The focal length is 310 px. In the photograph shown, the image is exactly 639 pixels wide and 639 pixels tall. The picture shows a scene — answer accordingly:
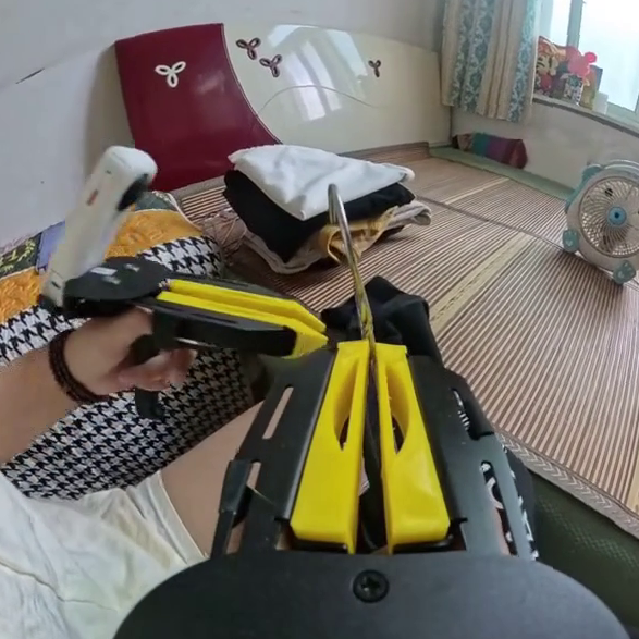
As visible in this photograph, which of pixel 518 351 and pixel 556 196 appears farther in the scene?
pixel 556 196

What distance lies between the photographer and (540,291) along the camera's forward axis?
0.66 metres

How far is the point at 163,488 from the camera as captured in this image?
0.34 metres

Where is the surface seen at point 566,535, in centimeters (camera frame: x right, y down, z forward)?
(32.3, 29.1, 25.0)

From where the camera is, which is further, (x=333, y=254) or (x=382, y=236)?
(x=382, y=236)

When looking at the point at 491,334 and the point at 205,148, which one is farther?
the point at 205,148

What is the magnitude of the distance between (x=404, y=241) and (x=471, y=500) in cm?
89.9

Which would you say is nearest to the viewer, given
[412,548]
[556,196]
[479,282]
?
[412,548]

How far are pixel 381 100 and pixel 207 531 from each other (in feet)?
6.01

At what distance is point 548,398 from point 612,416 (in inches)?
5.93

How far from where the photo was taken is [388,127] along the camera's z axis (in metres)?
1.52

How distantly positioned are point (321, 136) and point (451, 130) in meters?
1.34

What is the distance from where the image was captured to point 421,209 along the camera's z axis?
0.85m

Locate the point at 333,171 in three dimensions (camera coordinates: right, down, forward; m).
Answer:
(0.025, -0.384, 0.753)

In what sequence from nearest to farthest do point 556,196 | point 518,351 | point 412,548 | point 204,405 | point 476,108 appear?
point 412,548, point 518,351, point 204,405, point 556,196, point 476,108

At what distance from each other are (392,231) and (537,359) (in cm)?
58.5

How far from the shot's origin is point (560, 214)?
1073 millimetres

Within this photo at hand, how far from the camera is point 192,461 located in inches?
14.14

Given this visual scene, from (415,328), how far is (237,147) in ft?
3.22

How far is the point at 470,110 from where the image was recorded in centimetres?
170.0

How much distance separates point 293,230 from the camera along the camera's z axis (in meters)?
0.68

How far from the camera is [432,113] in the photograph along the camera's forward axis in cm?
172.8

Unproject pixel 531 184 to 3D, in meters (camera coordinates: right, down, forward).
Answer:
(1.202, -0.848, 1.428)
